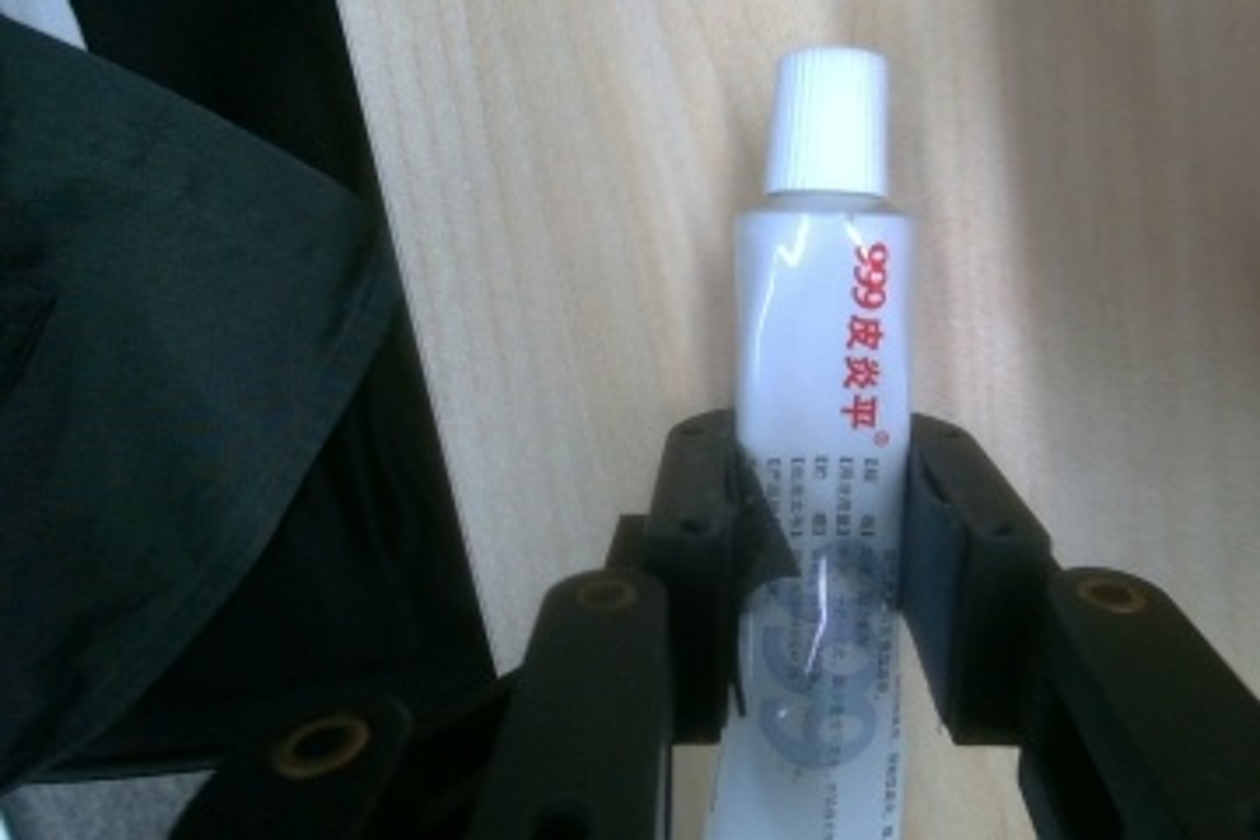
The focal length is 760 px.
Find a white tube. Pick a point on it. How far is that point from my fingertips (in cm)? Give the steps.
Where the fingertips would meet: at (800, 464), depth ≈ 11.2 cm
White tube: at (824, 316), depth ≈ 7.6 cm
Ahead = object depth - fingertip depth = 7.6 - 11.2 = -3.6 cm
Right of the fingertips ≈ 0.0 cm
Down from the fingertips ≈ -1.7 cm
Distance = √(ahead² + right² + down²) = √((-3.6)² + 0.0² + (-1.7)²) = 4.0 cm
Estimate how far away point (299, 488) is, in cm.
20.3
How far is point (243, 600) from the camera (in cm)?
21.2
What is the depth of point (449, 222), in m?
0.11
